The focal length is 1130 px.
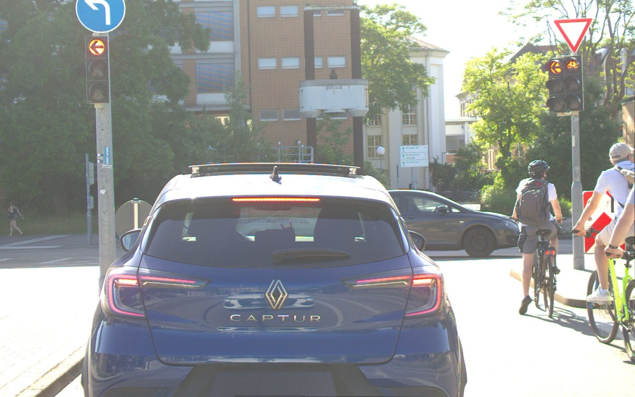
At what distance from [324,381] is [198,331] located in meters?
0.59

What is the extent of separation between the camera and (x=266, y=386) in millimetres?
4892

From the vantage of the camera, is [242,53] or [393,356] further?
[242,53]

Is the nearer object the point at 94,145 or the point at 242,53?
the point at 94,145

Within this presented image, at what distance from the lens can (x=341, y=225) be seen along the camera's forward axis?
5148 mm

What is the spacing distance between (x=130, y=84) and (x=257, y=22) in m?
27.5

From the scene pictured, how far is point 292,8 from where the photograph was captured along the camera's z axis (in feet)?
261

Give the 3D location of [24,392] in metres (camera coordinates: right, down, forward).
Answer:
(-1.95, 1.32, 7.60)

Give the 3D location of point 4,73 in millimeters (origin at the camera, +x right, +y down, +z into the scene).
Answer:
(-14178, -5470, 51615)

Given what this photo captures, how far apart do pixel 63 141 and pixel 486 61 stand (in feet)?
121

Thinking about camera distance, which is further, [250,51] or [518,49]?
[250,51]

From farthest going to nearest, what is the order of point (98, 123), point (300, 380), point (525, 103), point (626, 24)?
1. point (525, 103)
2. point (626, 24)
3. point (98, 123)
4. point (300, 380)

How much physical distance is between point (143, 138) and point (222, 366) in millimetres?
48728

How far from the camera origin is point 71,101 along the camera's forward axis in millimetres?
52331

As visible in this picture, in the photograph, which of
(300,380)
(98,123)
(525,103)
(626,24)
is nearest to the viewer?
(300,380)

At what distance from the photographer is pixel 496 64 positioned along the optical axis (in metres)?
79.2

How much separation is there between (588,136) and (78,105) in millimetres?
24667

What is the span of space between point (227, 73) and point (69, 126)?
29.6 meters

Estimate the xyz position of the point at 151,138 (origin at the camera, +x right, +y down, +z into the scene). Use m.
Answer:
(-7.76, -2.66, 53.77)

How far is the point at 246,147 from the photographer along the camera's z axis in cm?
4105

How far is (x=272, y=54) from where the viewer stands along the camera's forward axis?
7945 centimetres

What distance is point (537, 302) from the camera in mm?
12686

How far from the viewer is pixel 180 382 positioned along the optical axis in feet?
15.9
